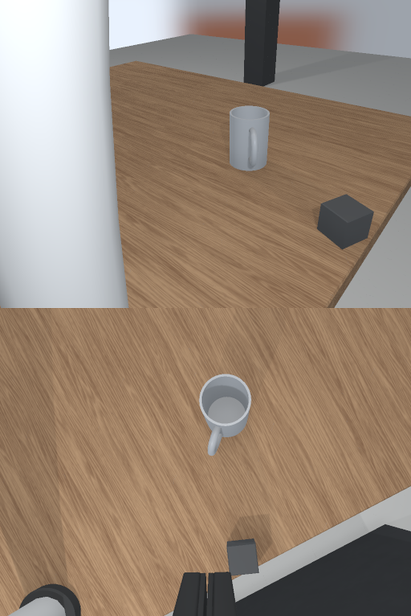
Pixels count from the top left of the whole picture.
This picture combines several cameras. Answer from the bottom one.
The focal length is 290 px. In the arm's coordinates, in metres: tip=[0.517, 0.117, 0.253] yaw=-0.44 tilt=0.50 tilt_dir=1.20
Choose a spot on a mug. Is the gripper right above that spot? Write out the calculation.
Mug: at (225, 407)
Where the gripper would land: (227, 508)
Error right in the picture ≈ -0.002 m
Error up in the picture ≈ 0.157 m
Picture right, in the arm's axes = (cos(yaw), sin(yaw)) = (cos(-0.44), sin(-0.44)) = (0.905, -0.426)
Picture up, in the arm's axes = (-sin(yaw), cos(yaw)) = (0.426, 0.905)
Move = error right × picture right + error up × picture up = -0.002 × (0.905, -0.426) + 0.157 × (0.426, 0.905) = (0.065, 0.143) m
New position = tip + move = (0.517, 0.117) + (0.065, 0.143) = (0.582, 0.260) m
Distance to move = √(0.065² + 0.143²) = 0.157 m
Lined up (within 0.02 m)? 0.157 ≥ 0.02, so no
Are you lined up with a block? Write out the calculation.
Block: at (243, 557)
Where the gripper would land: (227, 508)
Error right in the picture ≈ 0.023 m
Error up in the picture ≈ -0.065 m
Picture right, in the arm's axes = (cos(yaw), sin(yaw)) = (cos(-0.44), sin(-0.44)) = (0.905, -0.426)
Picture up, in the arm's axes = (-sin(yaw), cos(yaw)) = (0.426, 0.905)
Move = error right × picture right + error up × picture up = 0.023 × (0.905, -0.426) + (-0.065) × (0.426, 0.905) = (-0.007, -0.069) m
New position = tip + move = (0.517, 0.117) + (-0.007, -0.069) = (0.510, 0.048) m
Distance to move = √((-0.007)² + (-0.069)²) = 0.069 m
Lined up (within 0.02 m)? 0.069 ≥ 0.02, so no
